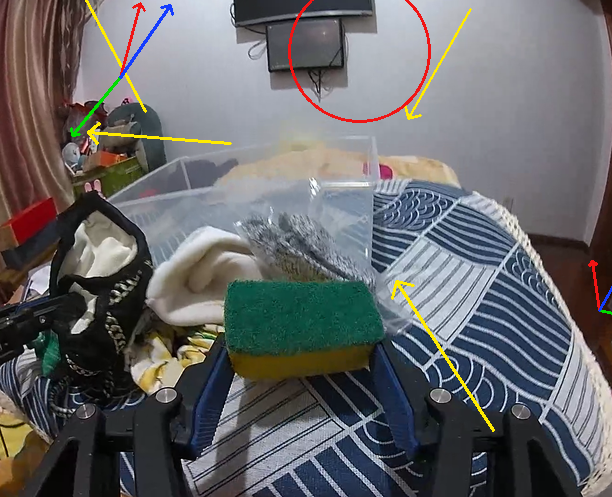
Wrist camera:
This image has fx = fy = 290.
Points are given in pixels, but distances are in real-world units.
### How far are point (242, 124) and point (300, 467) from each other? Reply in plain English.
Somewhere around 5.6 ft.

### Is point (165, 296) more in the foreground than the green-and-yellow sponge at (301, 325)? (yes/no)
No.

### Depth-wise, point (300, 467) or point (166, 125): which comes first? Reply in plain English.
Going with point (300, 467).

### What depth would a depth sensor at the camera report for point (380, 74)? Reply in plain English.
4.2 ft, roughly.

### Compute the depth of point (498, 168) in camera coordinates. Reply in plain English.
Somewhere near 4.6 ft.

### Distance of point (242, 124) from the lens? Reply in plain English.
5.1 ft from the camera.

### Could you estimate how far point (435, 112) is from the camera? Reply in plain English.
I'd estimate 4.4 ft.

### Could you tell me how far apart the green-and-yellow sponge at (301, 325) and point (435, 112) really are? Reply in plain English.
Around 5.3 ft, point to point.

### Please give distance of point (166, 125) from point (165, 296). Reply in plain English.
Looks like 6.1 ft.

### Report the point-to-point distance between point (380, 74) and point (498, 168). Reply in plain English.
Around 2.9 ft.

